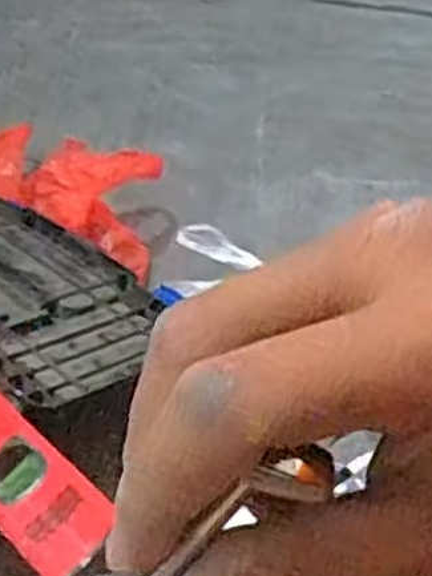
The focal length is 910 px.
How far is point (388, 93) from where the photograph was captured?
1.378 metres

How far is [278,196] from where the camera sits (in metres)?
1.180

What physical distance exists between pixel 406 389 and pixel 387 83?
1.301 meters

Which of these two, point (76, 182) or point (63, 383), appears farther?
point (76, 182)

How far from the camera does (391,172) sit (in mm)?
1231

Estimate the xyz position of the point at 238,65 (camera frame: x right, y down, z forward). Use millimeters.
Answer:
(30, -323, 1398)

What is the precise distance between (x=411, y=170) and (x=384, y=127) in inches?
3.84

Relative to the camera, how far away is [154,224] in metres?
1.088

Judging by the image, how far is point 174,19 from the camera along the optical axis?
5.038ft

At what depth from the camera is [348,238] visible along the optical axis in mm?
189

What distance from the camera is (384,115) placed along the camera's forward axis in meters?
1.326

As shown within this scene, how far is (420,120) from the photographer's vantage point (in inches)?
52.26

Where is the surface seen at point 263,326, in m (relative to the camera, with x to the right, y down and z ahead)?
(0.009, 0.008, 0.181)

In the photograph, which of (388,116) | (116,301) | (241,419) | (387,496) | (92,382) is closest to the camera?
(241,419)

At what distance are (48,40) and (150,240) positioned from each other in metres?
0.532

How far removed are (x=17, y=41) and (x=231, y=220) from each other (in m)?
0.516

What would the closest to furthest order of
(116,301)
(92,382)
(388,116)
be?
(92,382)
(116,301)
(388,116)

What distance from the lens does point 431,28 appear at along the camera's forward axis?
1.560 meters

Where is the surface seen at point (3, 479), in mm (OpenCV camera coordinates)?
(-133, 119, 552)

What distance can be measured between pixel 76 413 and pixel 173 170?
0.575 meters

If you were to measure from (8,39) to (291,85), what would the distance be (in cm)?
44.4

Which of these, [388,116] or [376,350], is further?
[388,116]

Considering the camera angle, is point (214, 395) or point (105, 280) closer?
point (214, 395)
